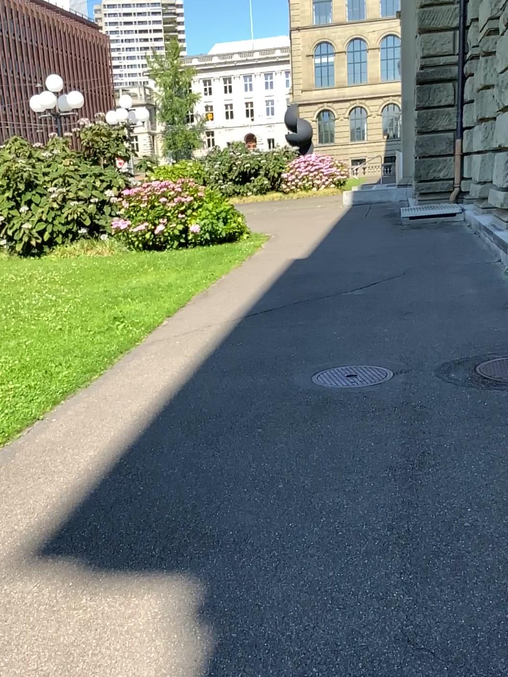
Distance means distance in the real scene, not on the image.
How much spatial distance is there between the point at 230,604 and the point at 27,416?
2557 millimetres

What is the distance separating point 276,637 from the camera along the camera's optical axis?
8.03ft

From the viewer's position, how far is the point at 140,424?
458 cm

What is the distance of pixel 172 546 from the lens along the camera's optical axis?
10.2 feet

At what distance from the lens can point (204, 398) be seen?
195 inches

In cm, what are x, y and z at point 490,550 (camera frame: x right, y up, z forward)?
(88, -79, 287)

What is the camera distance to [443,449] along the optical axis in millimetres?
3872

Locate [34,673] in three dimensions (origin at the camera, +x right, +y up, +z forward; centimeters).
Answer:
(-68, -104, 234)

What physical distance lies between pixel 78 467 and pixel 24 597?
122 centimetres

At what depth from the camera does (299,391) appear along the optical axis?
4.96 meters

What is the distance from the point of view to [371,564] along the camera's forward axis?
2.84 meters

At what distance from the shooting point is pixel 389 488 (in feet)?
11.4

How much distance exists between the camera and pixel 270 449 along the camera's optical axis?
160 inches

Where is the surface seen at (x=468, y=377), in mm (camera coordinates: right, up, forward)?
(1365, -248, 4962)
